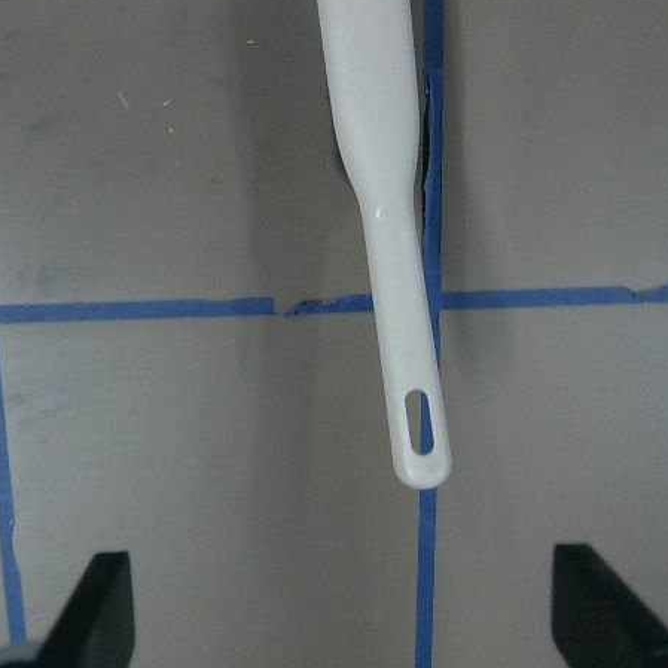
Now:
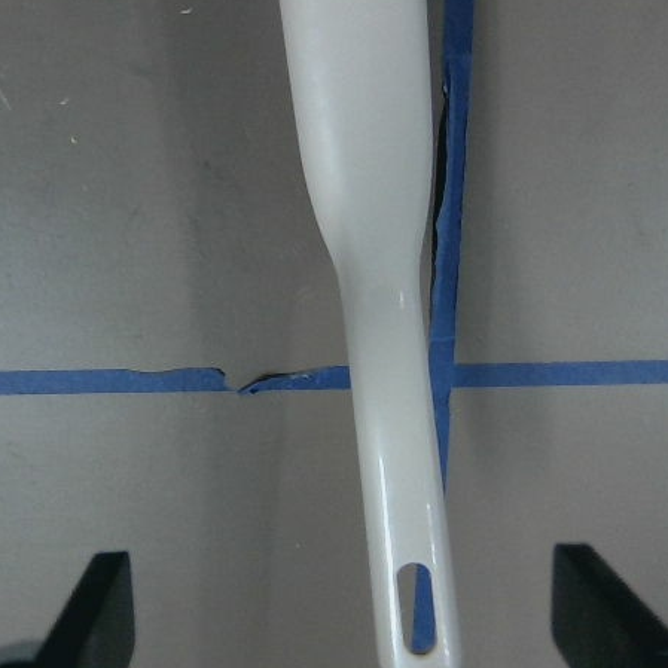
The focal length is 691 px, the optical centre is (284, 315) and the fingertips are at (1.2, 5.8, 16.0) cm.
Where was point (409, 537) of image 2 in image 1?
[413, 373]
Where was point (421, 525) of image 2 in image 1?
[421, 368]
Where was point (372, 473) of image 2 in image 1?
[385, 330]
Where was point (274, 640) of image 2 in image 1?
[309, 521]
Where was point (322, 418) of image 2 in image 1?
[346, 335]
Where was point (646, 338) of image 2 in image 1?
[579, 270]
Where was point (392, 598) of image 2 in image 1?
[402, 417]
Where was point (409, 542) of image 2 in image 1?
[414, 376]
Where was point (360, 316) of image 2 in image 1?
[375, 226]
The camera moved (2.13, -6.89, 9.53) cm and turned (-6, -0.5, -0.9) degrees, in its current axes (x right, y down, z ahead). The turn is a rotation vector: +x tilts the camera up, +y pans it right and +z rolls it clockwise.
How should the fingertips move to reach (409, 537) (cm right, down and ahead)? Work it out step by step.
Match in image 1: (413, 373)
Lens distortion: small
With the camera's turn undone = (413, 373) rotated by (6, 0.5, 0.9) degrees = (418, 303)
Parallax in y = 303 - 537 = -234 px
Pixels from centre = 303 - 315 = -12 px
Depth = (focal length × move down - pixels from centre × move ahead) / parallax = (691 × (-6.89) - (-12) × 9.53) / (-234) = (-4760.99 - (-114.36)) / (-234) = -4646.63 / (-234) = 19.9 cm
Right of the camera = (x - centre x) × depth / focal length = (409 - 284) × 19.9 / 691 = 3.6 cm
Down from the camera = (y - centre y) × depth / focal length = (537 - 315) × 19.9 / 691 = 6.4 cm
From the fingertips = (right, down, depth) - fingertips = (3.6, 6.4, 19.9) - (1.2, 5.8, 16.0) = (2.4, 0.6, 3.9) cm
Between the fingers? no
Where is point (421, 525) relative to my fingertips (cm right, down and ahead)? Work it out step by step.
Match in image 1: (421, 368)
Lens distortion: small
With the camera's turn undone = (421, 368) rotated by (6, 0.5, 0.9) degrees = (427, 298)
Parallax in y = 298 - 525 = -227 px
Pixels from centre = 298 - 315 = -17 px
Depth = (focal length × move down - pixels from centre × move ahead) / parallax = (691 × (-6.89) - (-17) × 9.53) / (-227) = (-4760.99 - (-162.01)) / (-227) = -4598.98 / (-227) = 20.3 cm
Right of the camera = (x - centre x) × depth / focal length = (421 - 284) × 20.3 / 691 = 4.0 cm
Down from the camera = (y - centre y) × depth / focal length = (525 - 315) × 20.3 / 691 = 6.2 cm
From the fingertips = (right, down, depth) - fingertips = (4.0, 6.2, 20.3) - (1.2, 5.8, 16.0) = (2.8, 0.4, 4.3) cm
Between the fingers? no
